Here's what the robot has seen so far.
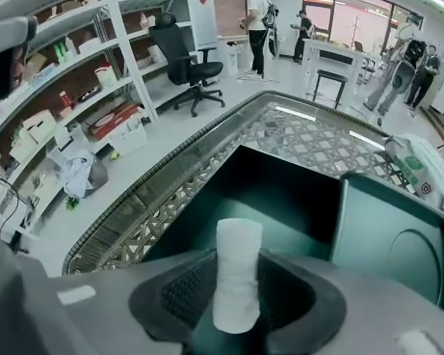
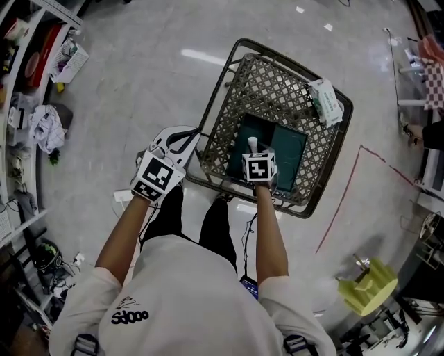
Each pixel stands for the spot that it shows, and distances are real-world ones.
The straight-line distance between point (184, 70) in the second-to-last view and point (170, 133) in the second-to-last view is 0.69 metres.
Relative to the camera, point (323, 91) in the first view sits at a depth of 1.89 metres.
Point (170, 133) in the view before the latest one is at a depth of 1.55 metres.
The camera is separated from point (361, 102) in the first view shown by 1.69 metres.
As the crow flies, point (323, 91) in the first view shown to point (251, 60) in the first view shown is 1.88 metres.
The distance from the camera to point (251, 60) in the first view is 2.80 metres.
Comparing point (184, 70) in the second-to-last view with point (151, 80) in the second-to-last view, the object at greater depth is point (151, 80) in the second-to-last view.
